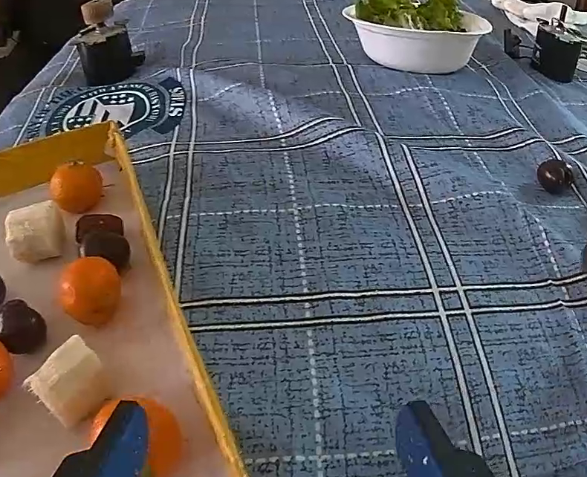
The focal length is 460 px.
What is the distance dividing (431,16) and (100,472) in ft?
1.59

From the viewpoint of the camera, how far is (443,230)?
278 millimetres

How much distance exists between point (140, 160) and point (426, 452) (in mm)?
307

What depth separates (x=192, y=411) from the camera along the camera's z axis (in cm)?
19.1

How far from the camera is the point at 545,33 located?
0.44 meters

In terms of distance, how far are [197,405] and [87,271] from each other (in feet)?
0.28

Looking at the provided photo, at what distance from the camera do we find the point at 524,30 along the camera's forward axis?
1.799ft

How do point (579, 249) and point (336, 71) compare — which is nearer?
point (579, 249)

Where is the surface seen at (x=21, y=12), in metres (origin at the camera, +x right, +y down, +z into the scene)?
(-0.998, -0.886, 1.344)

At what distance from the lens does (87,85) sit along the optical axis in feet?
1.48

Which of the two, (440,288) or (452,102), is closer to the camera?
(440,288)

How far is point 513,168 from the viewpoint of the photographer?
32.6 cm

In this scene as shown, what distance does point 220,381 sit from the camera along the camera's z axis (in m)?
0.21

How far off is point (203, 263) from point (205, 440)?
0.11m

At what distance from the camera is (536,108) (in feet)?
1.27

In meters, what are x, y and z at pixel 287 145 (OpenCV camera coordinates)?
(-0.004, -0.071, 0.345)

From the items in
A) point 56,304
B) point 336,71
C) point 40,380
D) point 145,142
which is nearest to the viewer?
point 40,380
